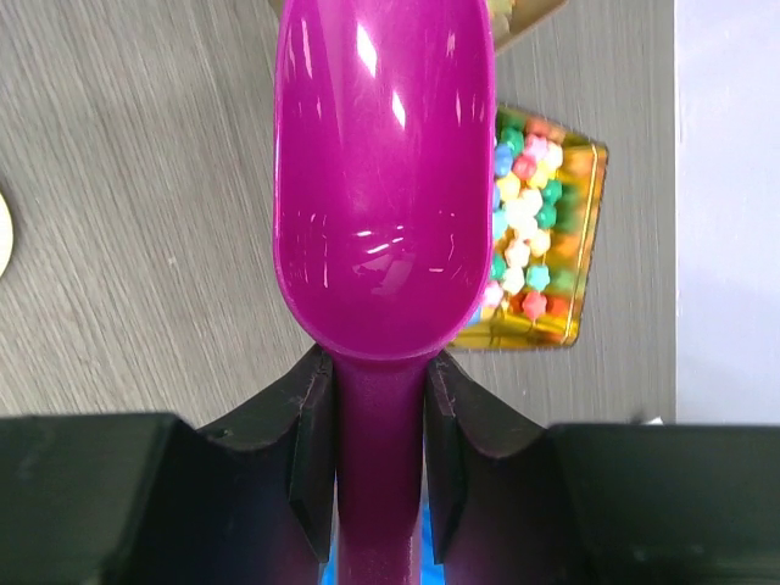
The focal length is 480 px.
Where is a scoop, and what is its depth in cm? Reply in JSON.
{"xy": [385, 96], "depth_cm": 12.5}
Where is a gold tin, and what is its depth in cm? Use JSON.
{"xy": [505, 328], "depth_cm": 41.1}
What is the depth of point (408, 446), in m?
0.125
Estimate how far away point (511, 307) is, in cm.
41.5
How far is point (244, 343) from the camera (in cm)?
30.3
